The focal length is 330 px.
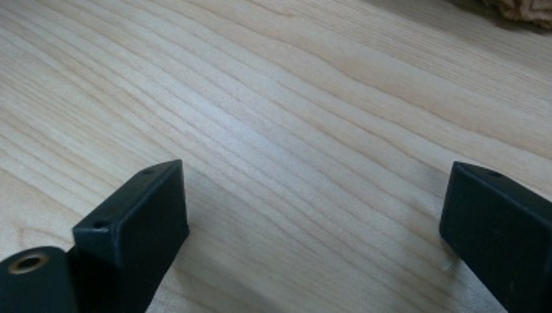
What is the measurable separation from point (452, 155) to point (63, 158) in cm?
13.7

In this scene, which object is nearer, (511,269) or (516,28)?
(511,269)

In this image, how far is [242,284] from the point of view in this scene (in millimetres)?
95

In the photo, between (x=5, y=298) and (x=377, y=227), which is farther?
(x=377, y=227)

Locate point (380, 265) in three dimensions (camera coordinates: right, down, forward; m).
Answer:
(0.031, 0.032, 0.097)

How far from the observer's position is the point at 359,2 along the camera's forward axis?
0.154 m

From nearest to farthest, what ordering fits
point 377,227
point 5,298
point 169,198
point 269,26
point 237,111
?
point 5,298 → point 169,198 → point 377,227 → point 237,111 → point 269,26

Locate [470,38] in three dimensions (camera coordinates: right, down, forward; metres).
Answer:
(0.084, -0.051, 0.141)

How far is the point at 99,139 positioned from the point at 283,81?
0.072m

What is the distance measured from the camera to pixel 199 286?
0.314 ft

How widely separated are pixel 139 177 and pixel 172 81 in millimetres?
63

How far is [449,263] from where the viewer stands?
0.097 metres

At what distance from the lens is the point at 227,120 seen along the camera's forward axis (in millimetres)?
123

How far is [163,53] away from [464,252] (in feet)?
0.427

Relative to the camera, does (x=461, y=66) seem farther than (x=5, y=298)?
Yes

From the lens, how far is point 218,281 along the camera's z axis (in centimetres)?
9.6

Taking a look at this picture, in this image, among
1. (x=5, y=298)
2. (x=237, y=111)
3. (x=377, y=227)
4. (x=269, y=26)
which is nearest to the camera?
(x=5, y=298)

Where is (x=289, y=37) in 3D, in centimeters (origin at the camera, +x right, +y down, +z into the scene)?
(0.6, -5.1, 14.3)

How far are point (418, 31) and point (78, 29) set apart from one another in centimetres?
15.0

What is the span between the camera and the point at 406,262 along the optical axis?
0.097 metres

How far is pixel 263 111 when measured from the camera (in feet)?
0.409

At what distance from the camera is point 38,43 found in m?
0.145

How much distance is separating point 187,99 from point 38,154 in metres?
0.056
